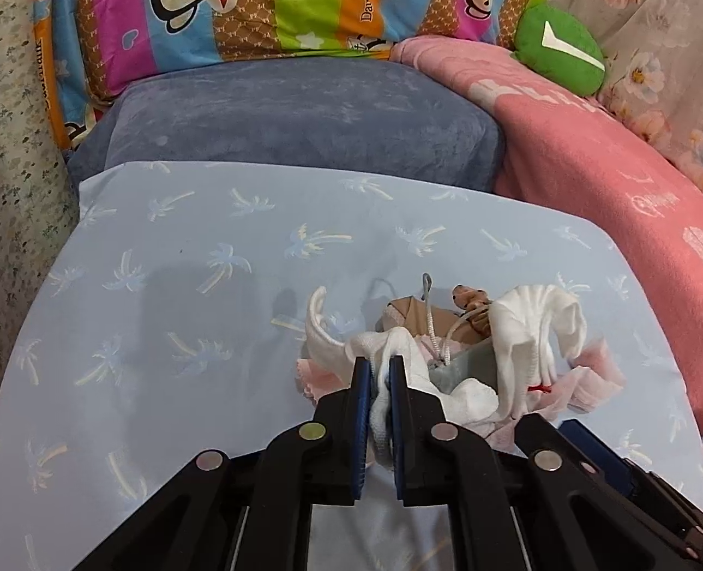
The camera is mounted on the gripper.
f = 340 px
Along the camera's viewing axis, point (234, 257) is 0.259 m out.
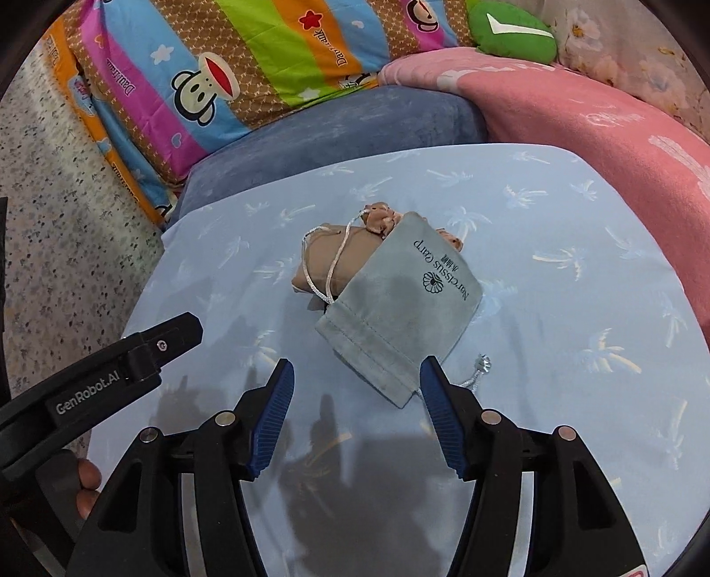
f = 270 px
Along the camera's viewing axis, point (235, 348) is 0.206 m out.
